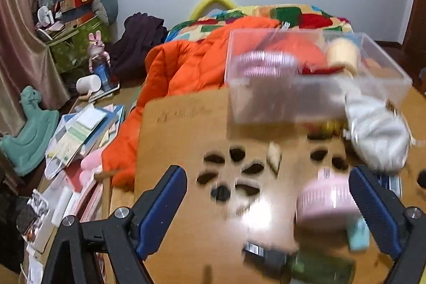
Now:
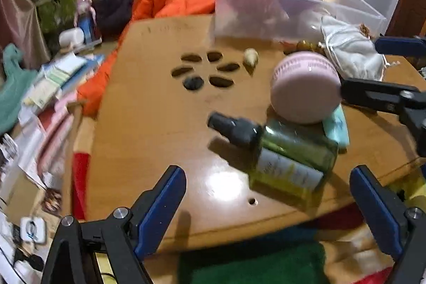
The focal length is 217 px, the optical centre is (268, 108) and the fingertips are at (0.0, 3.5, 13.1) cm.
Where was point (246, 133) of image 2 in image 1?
[277, 263]
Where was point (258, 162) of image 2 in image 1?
out of view
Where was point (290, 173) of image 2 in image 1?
out of view
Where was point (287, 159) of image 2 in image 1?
out of view
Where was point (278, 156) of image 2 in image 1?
[305, 282]
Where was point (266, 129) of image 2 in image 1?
[295, 262]
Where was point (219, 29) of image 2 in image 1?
[237, 114]
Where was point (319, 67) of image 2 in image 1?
[341, 202]
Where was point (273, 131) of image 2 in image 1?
[300, 264]
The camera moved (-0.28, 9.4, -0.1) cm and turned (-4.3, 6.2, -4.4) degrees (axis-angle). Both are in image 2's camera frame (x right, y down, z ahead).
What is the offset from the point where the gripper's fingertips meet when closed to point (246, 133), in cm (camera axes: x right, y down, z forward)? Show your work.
Match in image 1: (277, 263)
Lens distortion: too large to triangulate
Estimated depth ≈ 14.6 cm
Right of the camera = (x - centre x) · depth / focal length = (246 - 268) · 14.6 / 217 = -1.5 cm
Down from the camera = (y - centre y) · depth / focal length = (133 - 108) · 14.6 / 217 = 1.7 cm
From the fingertips = (right, down, depth) - fingertips = (-1.5, 1.7, 14.6) - (0.0, 3.5, 13.1) = (-1.5, -1.8, 1.5) cm
Would closing now pinch that exact spot? no
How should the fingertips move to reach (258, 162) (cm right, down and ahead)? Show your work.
Match in image 1: out of view, so can't triangulate
Estimated depth ≈ 13.7 cm
Right of the camera = (x - centre x) · depth / focal length = (258 - 268) · 13.7 / 217 = -0.6 cm
Down from the camera = (y - centre y) · depth / focal length = (162 - 108) · 13.7 / 217 = 3.4 cm
From the fingertips = (right, down, depth) - fingertips = (-0.6, 3.4, 13.7) - (0.0, 3.5, 13.1) = (-0.6, -0.1, 0.6) cm
Would closing now pinch that exact spot? maybe
